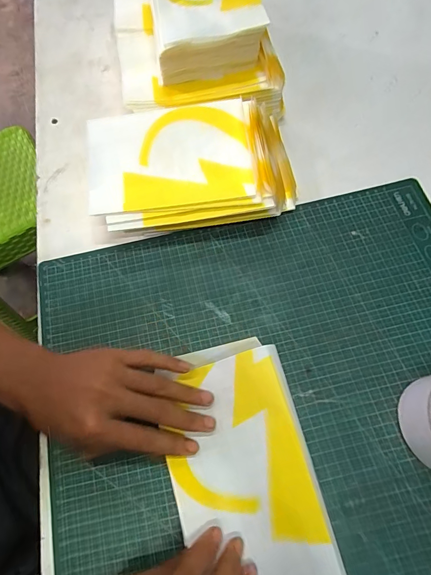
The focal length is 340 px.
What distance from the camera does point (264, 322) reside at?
0.358 meters

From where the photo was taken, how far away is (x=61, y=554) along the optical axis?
282mm

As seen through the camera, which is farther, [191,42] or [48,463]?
[191,42]

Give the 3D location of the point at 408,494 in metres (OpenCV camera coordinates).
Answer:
(0.157, 0.170, 0.311)

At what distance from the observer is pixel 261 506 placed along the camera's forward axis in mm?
279

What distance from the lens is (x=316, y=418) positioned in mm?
331

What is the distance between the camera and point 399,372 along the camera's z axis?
1.144 ft

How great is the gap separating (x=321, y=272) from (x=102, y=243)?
0.247 metres

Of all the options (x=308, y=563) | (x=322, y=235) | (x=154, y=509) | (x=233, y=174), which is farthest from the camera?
(x=322, y=235)

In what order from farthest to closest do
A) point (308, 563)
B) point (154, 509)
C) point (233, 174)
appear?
point (233, 174) > point (154, 509) > point (308, 563)

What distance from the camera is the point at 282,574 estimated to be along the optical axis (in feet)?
0.856

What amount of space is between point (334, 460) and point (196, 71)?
43.7cm

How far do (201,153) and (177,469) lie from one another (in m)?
0.301

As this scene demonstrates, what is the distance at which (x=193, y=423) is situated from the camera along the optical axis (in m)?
0.285

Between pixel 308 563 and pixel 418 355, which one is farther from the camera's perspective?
pixel 418 355

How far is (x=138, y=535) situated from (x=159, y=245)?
0.273 m

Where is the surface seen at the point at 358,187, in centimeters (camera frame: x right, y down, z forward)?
(16.7, -11.9, 42.3)

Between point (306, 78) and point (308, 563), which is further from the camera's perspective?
point (306, 78)

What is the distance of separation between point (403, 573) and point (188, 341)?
0.803ft

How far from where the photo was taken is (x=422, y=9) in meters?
0.553

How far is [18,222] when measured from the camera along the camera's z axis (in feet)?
2.102

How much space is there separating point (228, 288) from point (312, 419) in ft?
0.481

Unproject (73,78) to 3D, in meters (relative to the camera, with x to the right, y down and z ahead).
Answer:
(-0.216, -0.319, 0.491)
